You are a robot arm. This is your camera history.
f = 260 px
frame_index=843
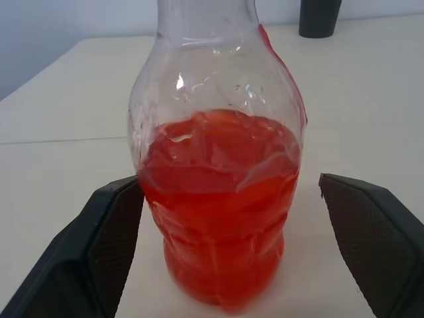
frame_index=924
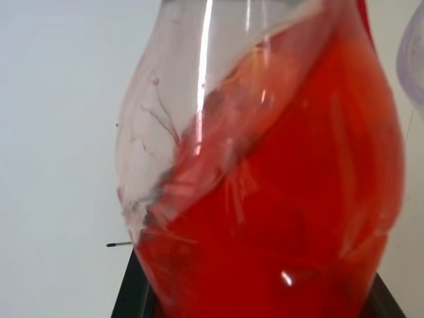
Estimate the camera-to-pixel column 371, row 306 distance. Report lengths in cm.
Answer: 7 cm
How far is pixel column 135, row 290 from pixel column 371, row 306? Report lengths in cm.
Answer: 6 cm
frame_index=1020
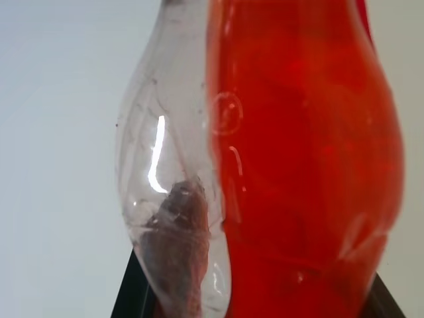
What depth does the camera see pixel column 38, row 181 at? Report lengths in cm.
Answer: 32 cm
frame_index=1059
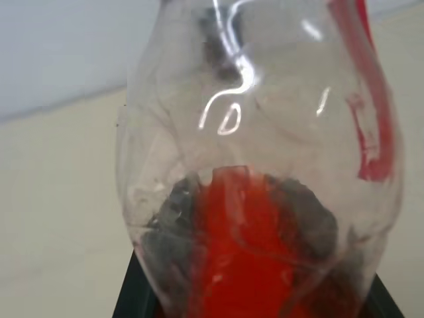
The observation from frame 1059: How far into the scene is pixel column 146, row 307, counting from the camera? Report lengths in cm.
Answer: 6 cm
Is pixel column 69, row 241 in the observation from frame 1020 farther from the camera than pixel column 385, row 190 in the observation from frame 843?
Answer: yes
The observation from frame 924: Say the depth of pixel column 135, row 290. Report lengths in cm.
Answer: 6 cm
